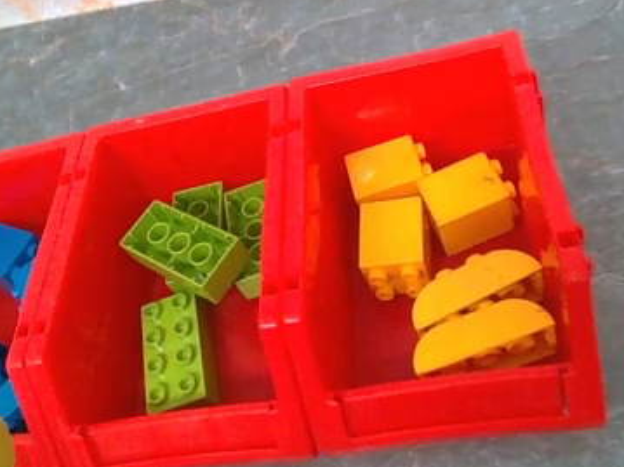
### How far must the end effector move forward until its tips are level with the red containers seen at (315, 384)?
14.8 centimetres

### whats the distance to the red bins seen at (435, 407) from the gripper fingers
19.3 centimetres

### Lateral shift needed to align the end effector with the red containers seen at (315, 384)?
left 1.7 centimetres

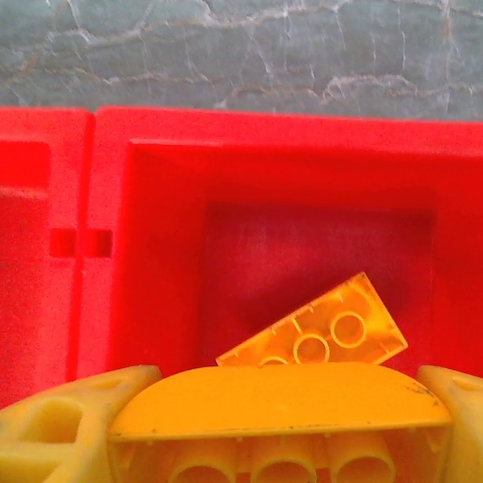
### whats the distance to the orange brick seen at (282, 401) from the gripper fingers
2.2 centimetres

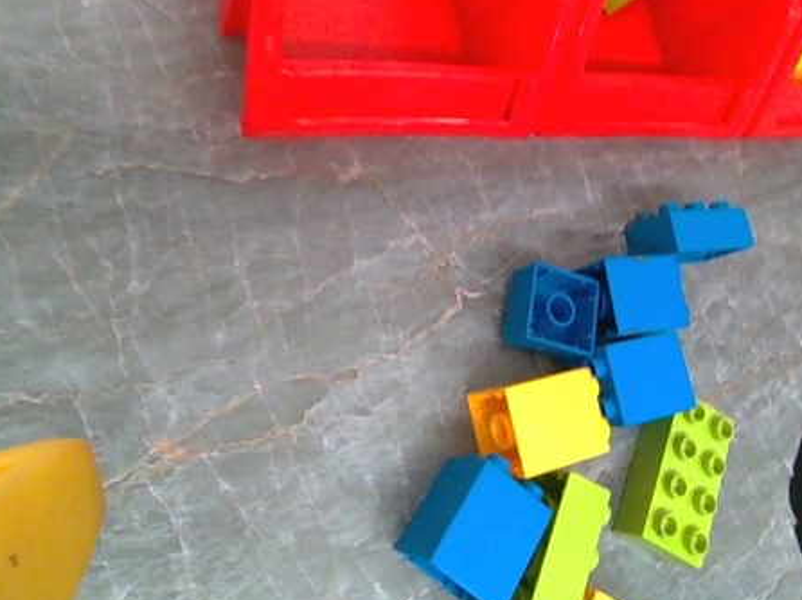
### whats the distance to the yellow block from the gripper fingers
17.3 centimetres

